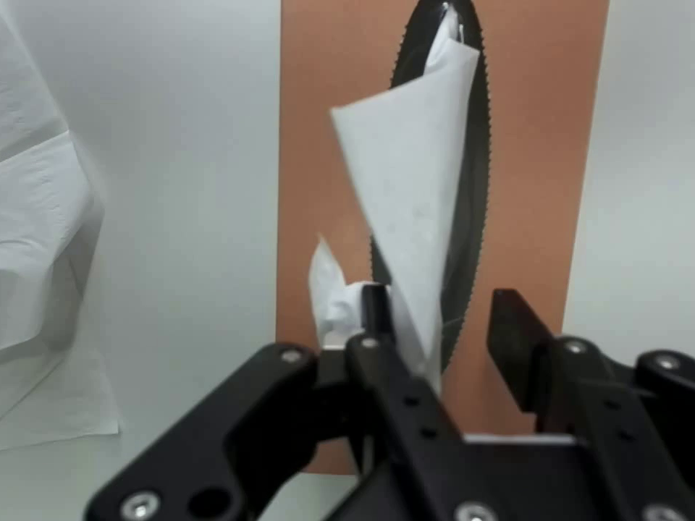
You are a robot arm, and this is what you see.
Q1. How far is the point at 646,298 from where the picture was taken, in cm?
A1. 34 cm

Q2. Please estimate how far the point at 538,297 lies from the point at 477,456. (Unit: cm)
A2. 14 cm

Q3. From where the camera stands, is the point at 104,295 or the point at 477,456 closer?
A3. The point at 477,456

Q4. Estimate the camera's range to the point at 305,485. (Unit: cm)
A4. 37 cm

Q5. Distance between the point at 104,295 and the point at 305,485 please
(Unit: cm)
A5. 19 cm

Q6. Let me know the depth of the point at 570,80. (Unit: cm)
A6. 19 cm

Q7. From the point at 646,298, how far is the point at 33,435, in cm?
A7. 42 cm

